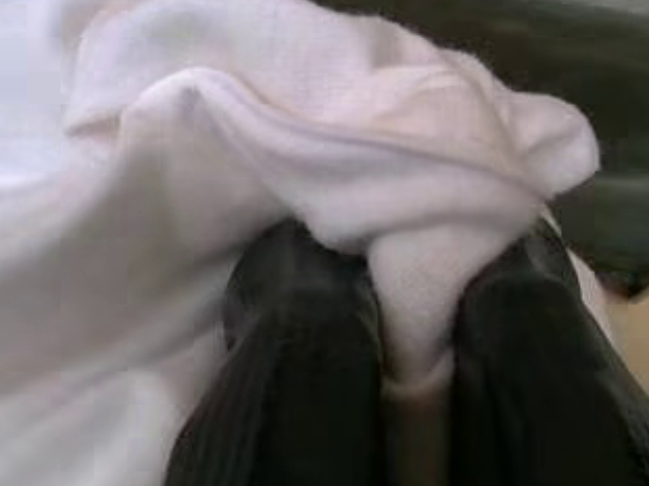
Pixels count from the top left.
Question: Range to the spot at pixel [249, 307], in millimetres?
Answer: It's about 72 mm away.

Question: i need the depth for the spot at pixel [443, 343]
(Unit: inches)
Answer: 3.0 in.

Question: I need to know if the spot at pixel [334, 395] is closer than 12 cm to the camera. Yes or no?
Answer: Yes.

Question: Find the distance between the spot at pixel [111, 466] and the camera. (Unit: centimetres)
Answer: Somewhere near 7.7 cm.

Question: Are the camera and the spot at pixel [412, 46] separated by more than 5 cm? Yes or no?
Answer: Yes.

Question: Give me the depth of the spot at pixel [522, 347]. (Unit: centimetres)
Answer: It's about 6.7 cm away.

